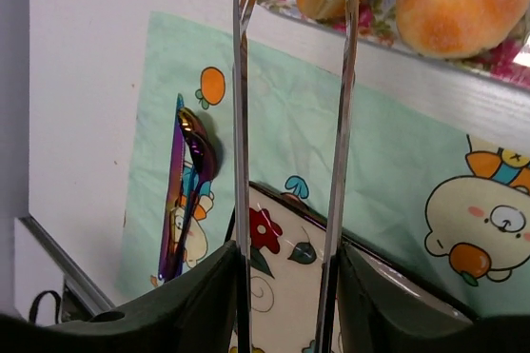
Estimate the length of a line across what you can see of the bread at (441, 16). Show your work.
Real size ~ 6.2 cm
Opposite edges: (396, 16), (521, 16)
Apparent size = 521 - 396 = 125 px
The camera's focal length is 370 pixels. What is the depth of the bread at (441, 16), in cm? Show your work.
Distance from the camera = focal length * real size / apparent size = 370 * 6.2 / 125 = 18.4 cm
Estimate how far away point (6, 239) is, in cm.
69.9
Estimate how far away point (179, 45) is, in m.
0.360
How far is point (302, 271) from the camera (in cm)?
30.8
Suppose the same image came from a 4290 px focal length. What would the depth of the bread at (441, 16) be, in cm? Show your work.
Distance from the camera = focal length * real size / apparent size = 4290 * 6.2 / 125 = 212.8 cm
